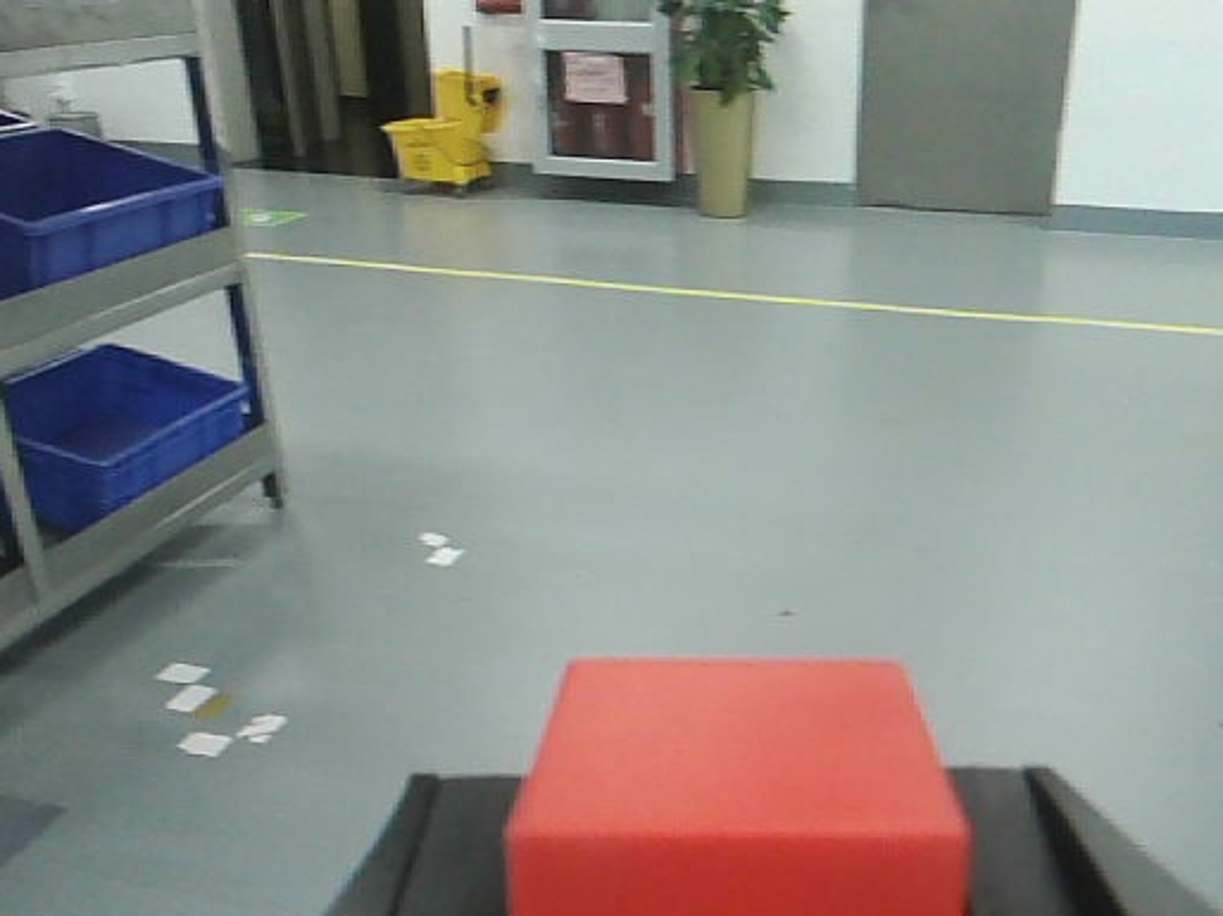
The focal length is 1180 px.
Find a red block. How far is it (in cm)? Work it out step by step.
Pixel: (736, 833)
Edge pixels: (510, 900), (964, 900)
Size in the image = 964 − 510 = 454 px
Actual size ≈ 3.1 cm
Depth = focal length × actual size ÷ size in the image = 1180 × 3.1 ÷ 454 = 8.1 cm
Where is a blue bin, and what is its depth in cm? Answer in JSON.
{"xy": [117, 212], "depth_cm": 189.0}
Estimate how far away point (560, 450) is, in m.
2.710
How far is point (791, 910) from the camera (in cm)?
7.9
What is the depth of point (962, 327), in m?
3.561
